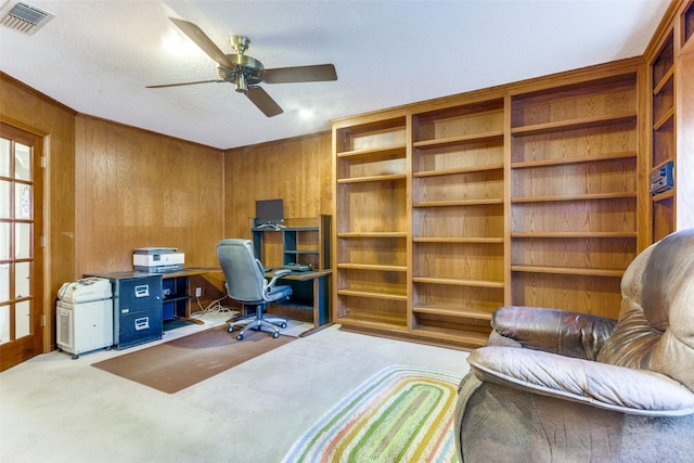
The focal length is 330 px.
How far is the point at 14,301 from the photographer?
9.24 feet

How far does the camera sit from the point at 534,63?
255cm

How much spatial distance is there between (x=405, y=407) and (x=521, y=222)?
6.63ft

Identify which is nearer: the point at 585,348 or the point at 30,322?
the point at 585,348

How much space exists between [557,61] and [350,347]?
2.96 meters

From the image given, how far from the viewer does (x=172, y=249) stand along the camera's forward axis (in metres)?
4.02

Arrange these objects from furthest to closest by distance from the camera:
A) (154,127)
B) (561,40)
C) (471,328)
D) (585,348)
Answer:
(154,127) > (471,328) > (561,40) > (585,348)

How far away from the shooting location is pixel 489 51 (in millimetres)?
2363

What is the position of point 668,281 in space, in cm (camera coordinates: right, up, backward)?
(116, -18, -120)

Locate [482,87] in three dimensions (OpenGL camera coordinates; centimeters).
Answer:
(121, 129, -297)

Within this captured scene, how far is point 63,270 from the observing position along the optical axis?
3.29 m

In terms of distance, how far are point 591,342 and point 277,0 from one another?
240 centimetres

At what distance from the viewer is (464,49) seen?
7.64 ft

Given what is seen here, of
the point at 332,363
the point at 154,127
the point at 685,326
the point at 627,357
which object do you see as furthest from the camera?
the point at 154,127

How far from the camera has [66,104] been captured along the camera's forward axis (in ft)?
10.6

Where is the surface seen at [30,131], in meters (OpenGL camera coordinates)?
(-2.77, 0.88, -2.92)

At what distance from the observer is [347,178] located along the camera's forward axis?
393 centimetres

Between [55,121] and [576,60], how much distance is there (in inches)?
180

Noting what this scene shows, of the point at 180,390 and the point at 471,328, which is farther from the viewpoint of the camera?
the point at 471,328

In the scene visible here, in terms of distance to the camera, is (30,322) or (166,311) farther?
(166,311)

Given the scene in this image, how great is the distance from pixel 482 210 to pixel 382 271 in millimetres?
1303

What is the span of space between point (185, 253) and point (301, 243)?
5.35 feet

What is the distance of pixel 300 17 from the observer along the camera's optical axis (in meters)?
1.97
